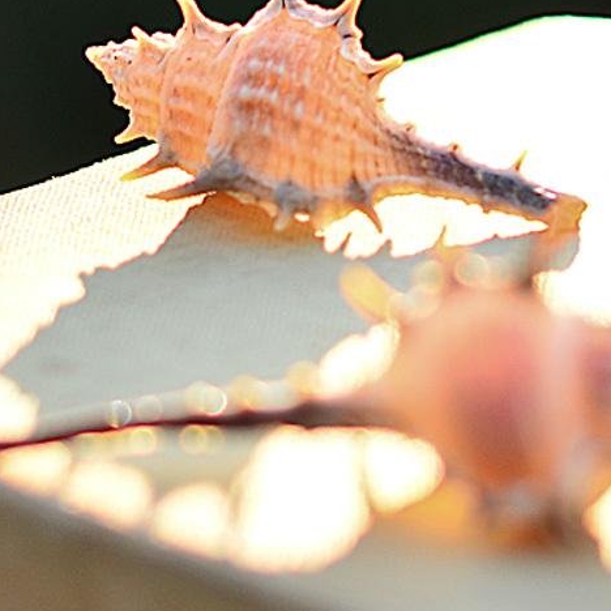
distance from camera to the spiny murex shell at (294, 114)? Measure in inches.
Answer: About 13.9 inches from the camera.
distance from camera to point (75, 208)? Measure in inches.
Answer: About 14.9 inches from the camera.
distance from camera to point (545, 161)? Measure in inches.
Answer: About 15.4 inches from the camera.
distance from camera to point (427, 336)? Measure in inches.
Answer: About 11.4 inches from the camera.
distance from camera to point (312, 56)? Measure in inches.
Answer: About 14.2 inches from the camera.
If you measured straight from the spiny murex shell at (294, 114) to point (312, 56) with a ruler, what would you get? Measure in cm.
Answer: Estimated: 1.0 centimetres.
